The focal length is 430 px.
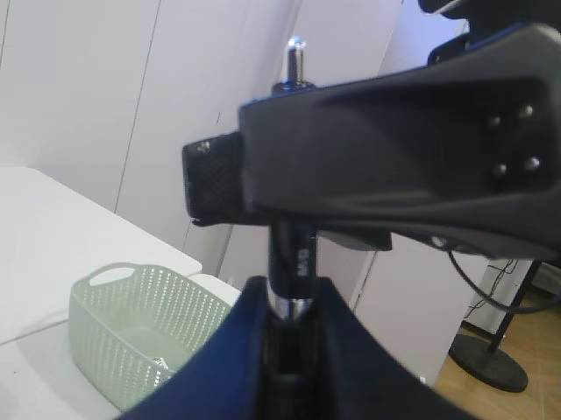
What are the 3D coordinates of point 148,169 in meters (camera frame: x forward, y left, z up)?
(1.354, 0.415, 0.082)

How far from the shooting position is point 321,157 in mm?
84

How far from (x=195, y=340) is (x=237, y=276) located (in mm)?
1349

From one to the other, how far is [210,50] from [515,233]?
142.0cm

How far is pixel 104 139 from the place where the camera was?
118.7 centimetres

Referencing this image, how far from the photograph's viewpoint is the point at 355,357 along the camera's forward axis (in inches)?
3.12

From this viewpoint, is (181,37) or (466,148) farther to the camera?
(181,37)

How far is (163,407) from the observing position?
0.06 m

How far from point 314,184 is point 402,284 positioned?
1.72 meters

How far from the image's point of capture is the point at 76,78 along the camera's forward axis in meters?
1.06

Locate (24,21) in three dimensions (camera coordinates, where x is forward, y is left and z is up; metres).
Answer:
(0.918, 0.541, 0.368)

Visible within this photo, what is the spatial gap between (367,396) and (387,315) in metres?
1.78

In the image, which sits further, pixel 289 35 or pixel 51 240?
pixel 289 35

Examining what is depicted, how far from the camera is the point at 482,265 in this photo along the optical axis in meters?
1.66

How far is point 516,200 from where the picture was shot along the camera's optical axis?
8.2cm

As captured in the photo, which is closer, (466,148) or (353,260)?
(466,148)

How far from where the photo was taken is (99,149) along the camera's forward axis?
118.6cm
